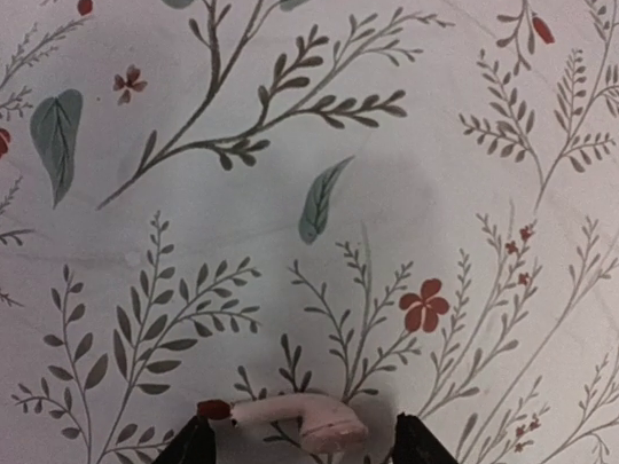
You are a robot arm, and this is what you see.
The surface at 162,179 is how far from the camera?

9.7 centimeters

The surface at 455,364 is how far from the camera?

9.9 centimeters

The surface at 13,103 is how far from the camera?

9.5 centimeters

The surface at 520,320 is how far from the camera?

10.0 centimeters

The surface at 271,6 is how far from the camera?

10.0 centimeters

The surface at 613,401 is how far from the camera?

10.1 centimeters

